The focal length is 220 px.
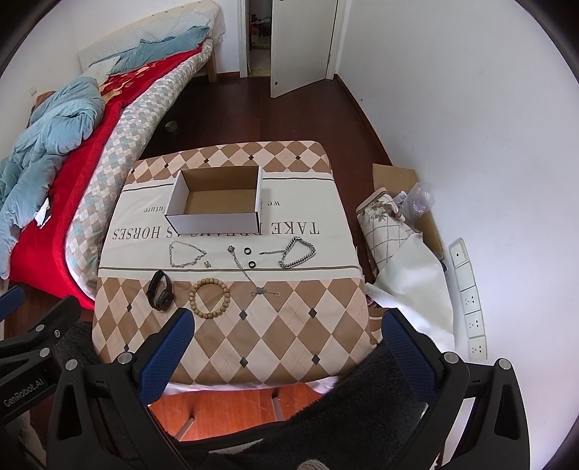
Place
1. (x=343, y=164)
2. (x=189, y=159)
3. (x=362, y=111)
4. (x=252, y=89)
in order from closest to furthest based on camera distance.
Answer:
(x=189, y=159)
(x=343, y=164)
(x=362, y=111)
(x=252, y=89)

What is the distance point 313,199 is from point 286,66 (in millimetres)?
1566

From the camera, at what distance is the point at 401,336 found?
8.6 centimetres

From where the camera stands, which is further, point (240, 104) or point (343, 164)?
point (240, 104)

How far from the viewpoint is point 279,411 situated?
0.516 metres

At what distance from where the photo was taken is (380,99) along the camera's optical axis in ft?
3.631

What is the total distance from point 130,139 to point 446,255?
1.284 meters

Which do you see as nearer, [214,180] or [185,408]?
[214,180]

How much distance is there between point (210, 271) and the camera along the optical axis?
40.5 centimetres

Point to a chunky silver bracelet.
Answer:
(299, 253)

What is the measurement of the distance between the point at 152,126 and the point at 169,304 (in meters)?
0.768

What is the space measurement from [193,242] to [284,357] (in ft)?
0.939

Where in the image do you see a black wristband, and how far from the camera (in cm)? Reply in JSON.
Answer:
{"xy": [161, 289], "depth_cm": 38.1}

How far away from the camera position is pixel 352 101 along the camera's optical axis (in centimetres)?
151.8

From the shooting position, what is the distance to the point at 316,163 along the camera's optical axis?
1.795 feet

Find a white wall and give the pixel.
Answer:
(489,127)

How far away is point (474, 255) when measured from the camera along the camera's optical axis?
1.868 feet

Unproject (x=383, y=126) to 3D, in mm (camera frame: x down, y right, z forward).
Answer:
(-737, 587, 1147)

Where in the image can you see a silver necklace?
(186, 253)

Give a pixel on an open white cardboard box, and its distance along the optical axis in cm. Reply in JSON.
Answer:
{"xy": [217, 201], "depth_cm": 47.7}

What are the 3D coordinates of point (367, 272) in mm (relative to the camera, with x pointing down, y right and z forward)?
(106, 318, 851)

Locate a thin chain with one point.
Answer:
[259,291]

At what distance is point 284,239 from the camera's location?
0.444 meters
